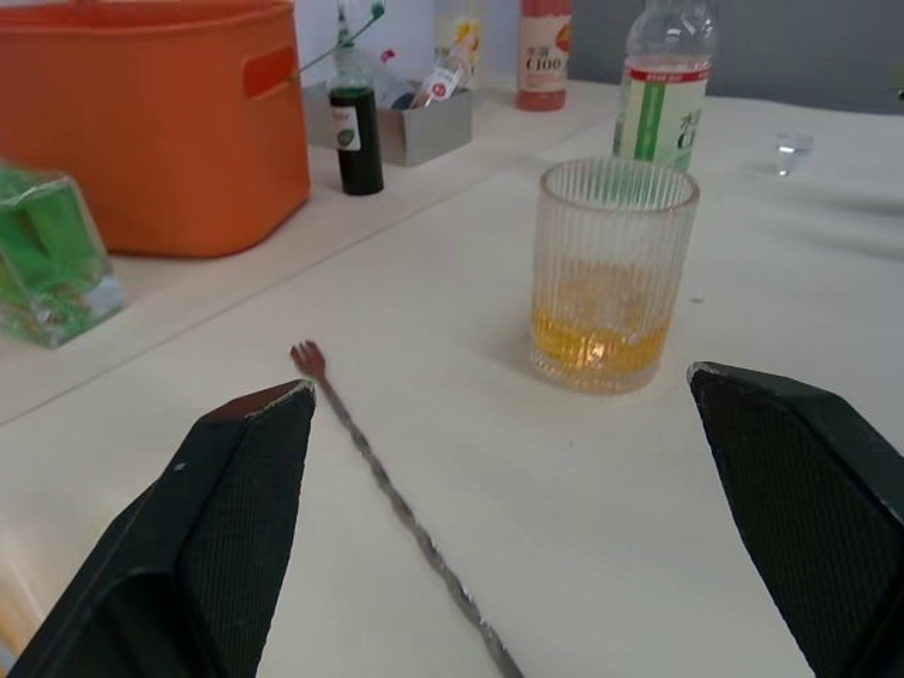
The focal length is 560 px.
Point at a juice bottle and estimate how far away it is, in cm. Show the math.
Location: (544, 36)
Edges: (518, 54), (569, 56)
Apparent span = √((569 − 518)² + (56 − 54)²) = 51 px
True span ≈ 6.2 cm
Depth = focal length × true span ÷ apparent span = 560 × 6.2 ÷ 51 = 68.1 cm
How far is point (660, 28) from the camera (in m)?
0.383
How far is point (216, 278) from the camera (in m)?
0.377
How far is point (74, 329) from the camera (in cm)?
32.0
